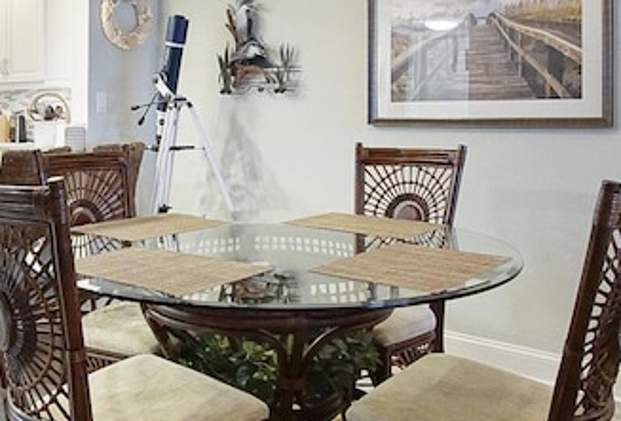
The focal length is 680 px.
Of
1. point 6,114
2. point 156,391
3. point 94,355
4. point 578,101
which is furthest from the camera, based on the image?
point 6,114

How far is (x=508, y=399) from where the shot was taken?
5.26ft

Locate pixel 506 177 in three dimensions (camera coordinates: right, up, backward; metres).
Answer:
(0.86, 0.16, -3.08)

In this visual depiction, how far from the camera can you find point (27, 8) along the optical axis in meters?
4.28

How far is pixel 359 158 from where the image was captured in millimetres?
2776

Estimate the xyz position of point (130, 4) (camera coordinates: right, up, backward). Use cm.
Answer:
(-112, 128, -404)

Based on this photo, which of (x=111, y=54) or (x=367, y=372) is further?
(x=111, y=54)

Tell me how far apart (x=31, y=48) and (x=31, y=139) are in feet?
2.21

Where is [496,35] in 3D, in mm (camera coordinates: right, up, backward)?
(818, 779, -2990)

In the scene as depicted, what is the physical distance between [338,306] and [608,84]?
6.12 ft

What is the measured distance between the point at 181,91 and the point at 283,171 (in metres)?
0.94

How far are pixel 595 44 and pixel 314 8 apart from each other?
1426 millimetres

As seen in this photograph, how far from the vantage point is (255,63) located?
3.66m

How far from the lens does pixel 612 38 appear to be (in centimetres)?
274

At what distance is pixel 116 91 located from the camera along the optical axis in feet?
13.4

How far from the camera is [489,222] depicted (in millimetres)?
3146

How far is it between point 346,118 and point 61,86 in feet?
6.30

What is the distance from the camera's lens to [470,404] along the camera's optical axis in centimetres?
157

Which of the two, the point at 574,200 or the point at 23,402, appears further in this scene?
the point at 574,200

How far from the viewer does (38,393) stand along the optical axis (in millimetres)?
1330

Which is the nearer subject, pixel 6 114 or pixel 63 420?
pixel 63 420

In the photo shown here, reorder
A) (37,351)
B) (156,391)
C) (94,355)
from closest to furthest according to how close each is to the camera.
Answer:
(37,351) → (156,391) → (94,355)

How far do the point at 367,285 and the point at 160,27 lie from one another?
3.14m
